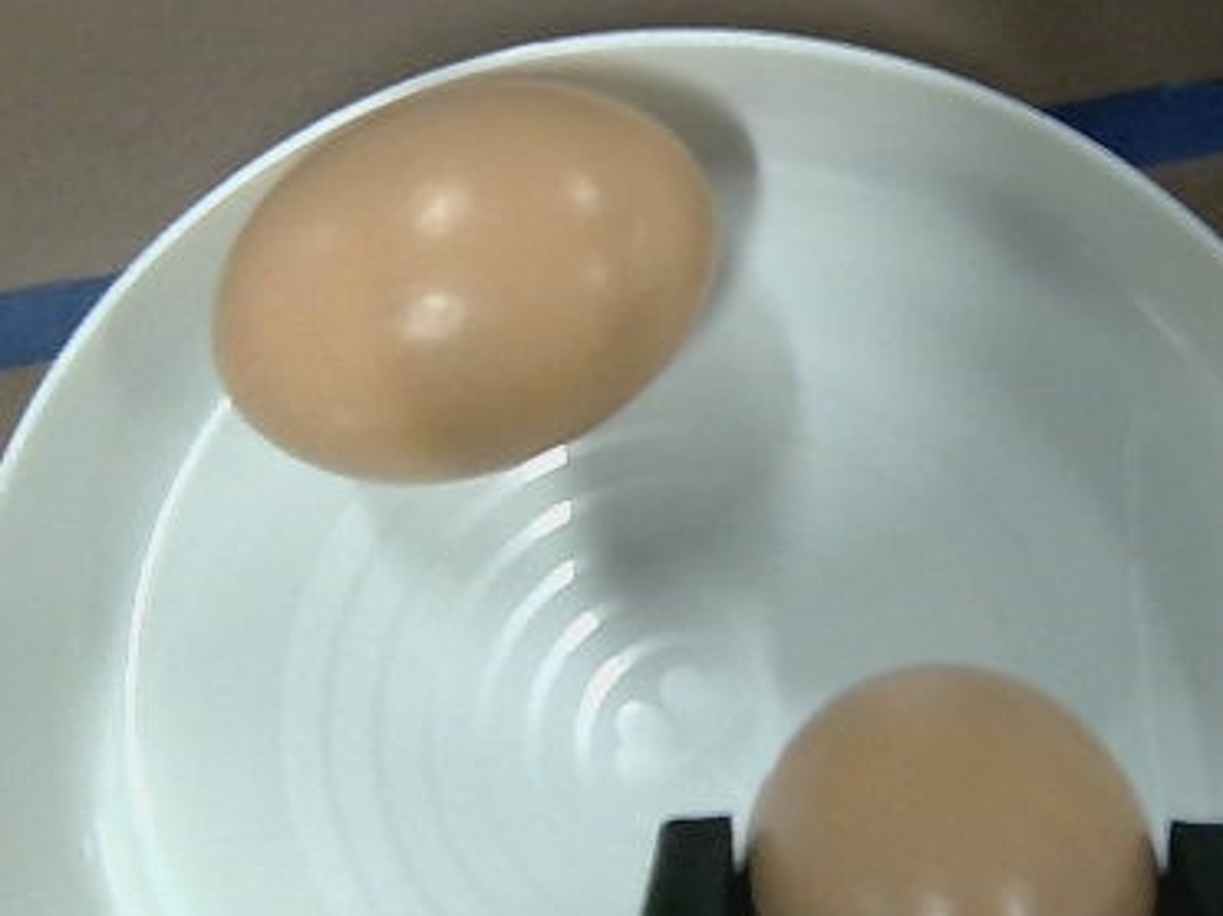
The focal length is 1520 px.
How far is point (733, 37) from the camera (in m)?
0.18
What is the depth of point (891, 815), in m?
0.13
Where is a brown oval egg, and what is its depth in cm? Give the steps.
Position in the image: (954, 894)
Edge pixels: (746, 907), (1155, 907)
Apparent size = 1155 - 746 = 409 px
Physical size ~ 3.6 cm
Distance from the camera = focal length * physical size / apparent size = 1520 * 3.6 / 409 = 13.4 cm
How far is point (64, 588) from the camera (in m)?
0.19
